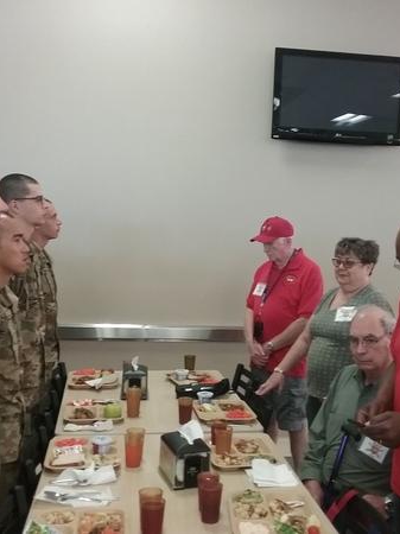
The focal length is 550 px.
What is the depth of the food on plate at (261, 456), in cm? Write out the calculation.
Edge pixels: (251, 456), (277, 460)
True span ≈ 9.6 cm
Span in pixels = √((277 - 251)² + (460 - 456)²) = 26 px
Depth = focal length × true span / span in pixels = 550 × 9.6 / 26 = 203.1 cm
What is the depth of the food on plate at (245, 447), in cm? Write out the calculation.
Edge pixels: (234, 445), (259, 447)
True span ≈ 10.0 cm
Span in pixels = √((259 - 234)² + (447 - 445)²) = 25 px
Depth = focal length × true span / span in pixels = 550 × 10.0 / 25 = 220.0 cm
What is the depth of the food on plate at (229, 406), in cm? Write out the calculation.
Edge pixels: (219, 407), (243, 405)
True span ≈ 11.8 cm
Span in pixels = √((243 - 219)² + (407 - 405)²) = 24 px
Depth = focal length × true span / span in pixels = 550 × 11.8 / 24 = 270.4 cm
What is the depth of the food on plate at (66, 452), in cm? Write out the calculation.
Edge pixels: (53, 453), (83, 448)
True span ≈ 11.4 cm
Span in pixels = √((83 - 53)² + (453 - 448)²) = 30 px
Depth = focal length × true span / span in pixels = 550 × 11.4 / 30 = 209.0 cm
